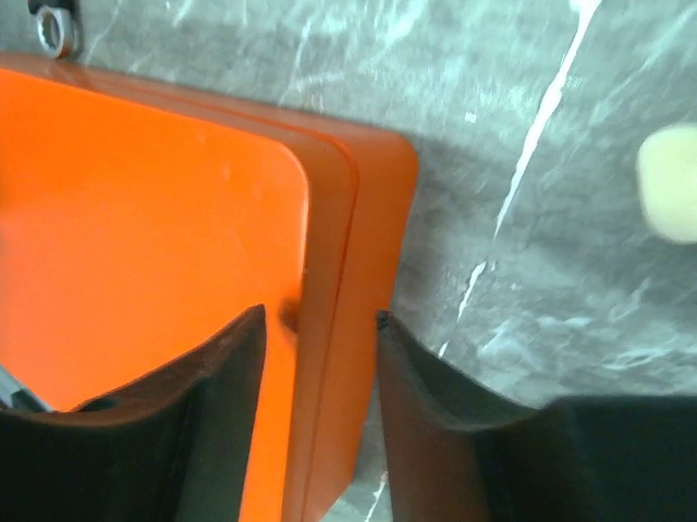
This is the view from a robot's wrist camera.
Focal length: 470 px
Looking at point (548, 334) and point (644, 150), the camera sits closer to point (644, 150).
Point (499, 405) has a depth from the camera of 3.0 inches.
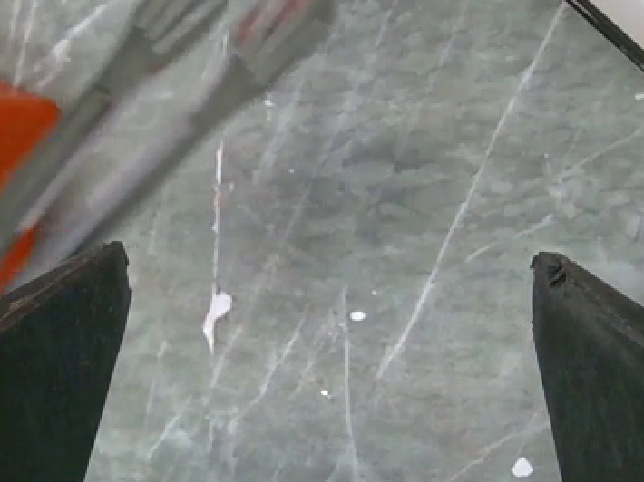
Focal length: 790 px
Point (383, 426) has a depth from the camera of 16.1 inches.
